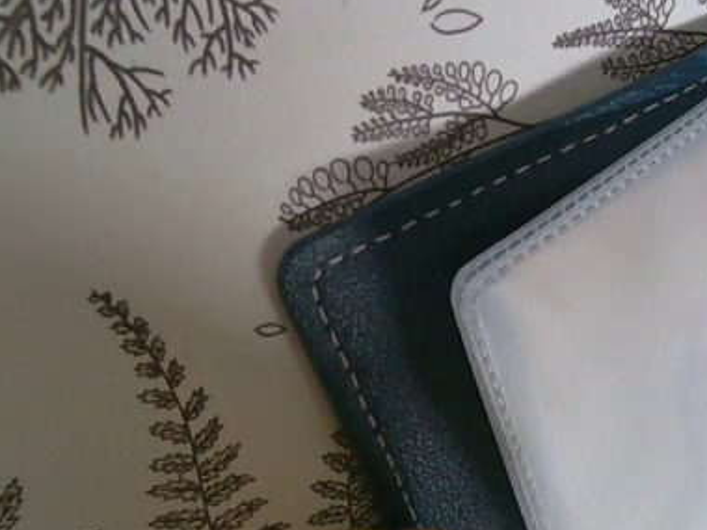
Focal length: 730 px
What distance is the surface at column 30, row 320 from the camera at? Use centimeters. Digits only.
7.1
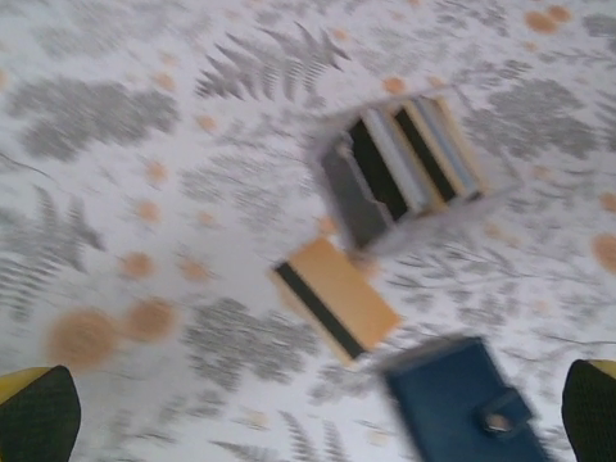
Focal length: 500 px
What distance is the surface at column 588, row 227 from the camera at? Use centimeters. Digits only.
42.1
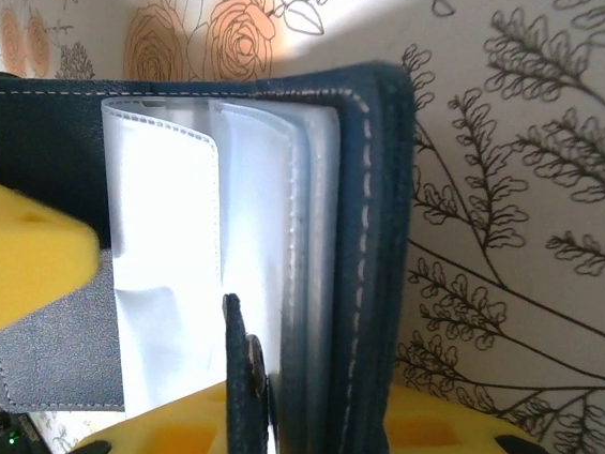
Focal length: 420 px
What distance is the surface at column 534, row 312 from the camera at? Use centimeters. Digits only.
6.8
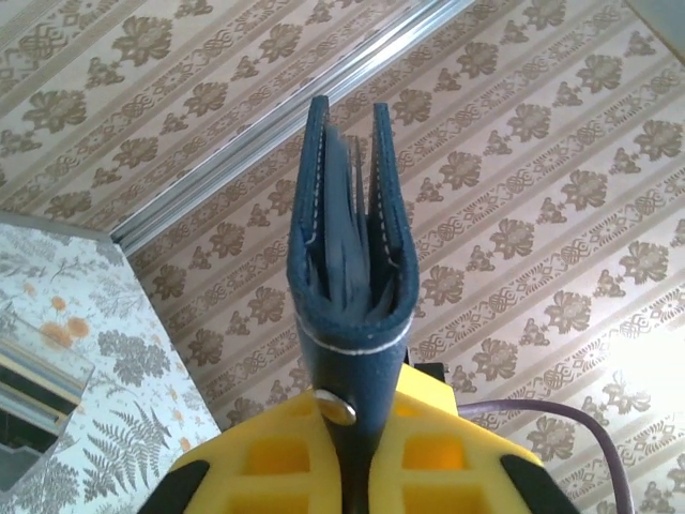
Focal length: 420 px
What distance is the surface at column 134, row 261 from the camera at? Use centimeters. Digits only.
79.3
